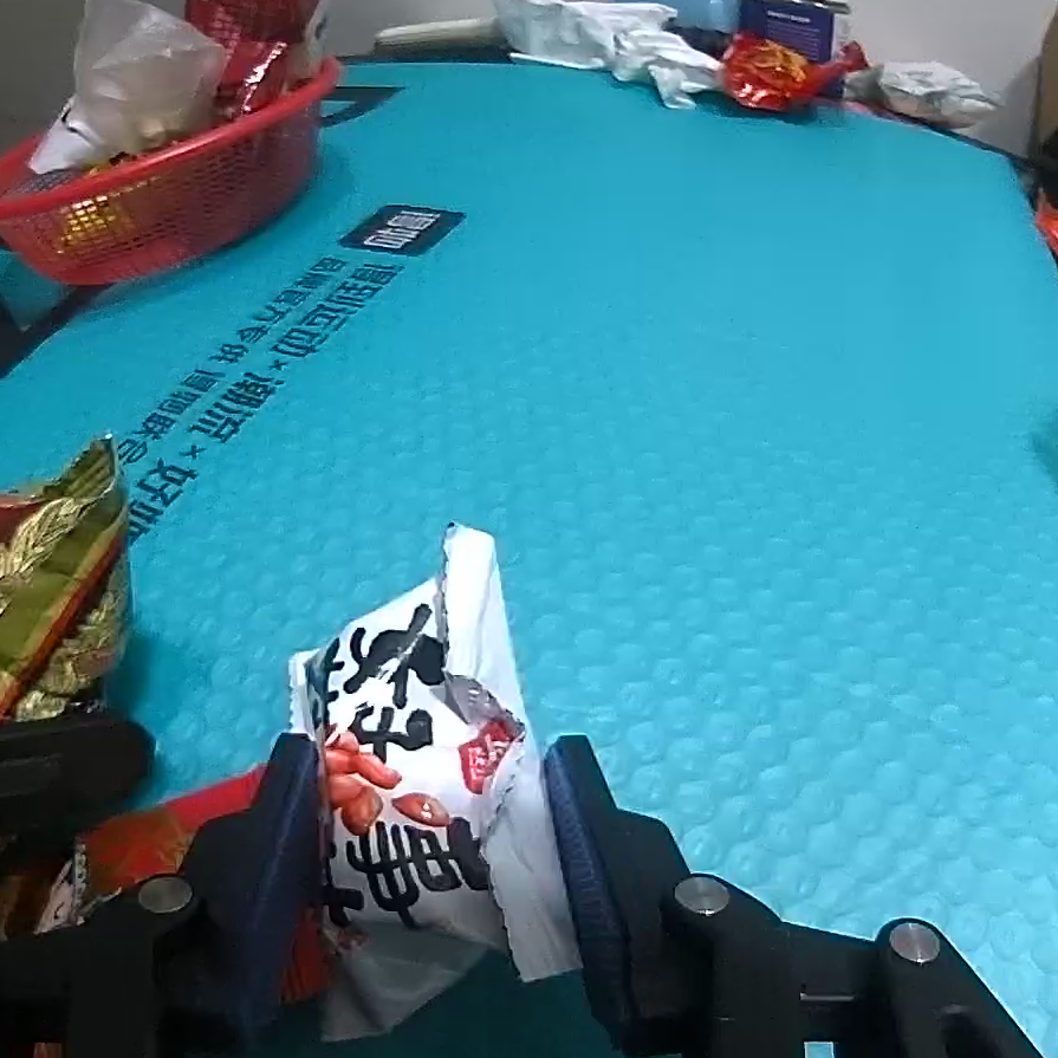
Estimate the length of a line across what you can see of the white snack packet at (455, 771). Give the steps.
True span: about 3.1 cm
Edge pixels: (326, 796), (540, 755)
Apparent span = sqrt((540 - 326)^2 + (796 - 755)^2) = 218 px
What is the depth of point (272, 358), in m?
0.215
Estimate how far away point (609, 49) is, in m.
0.346
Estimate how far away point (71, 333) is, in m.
0.250
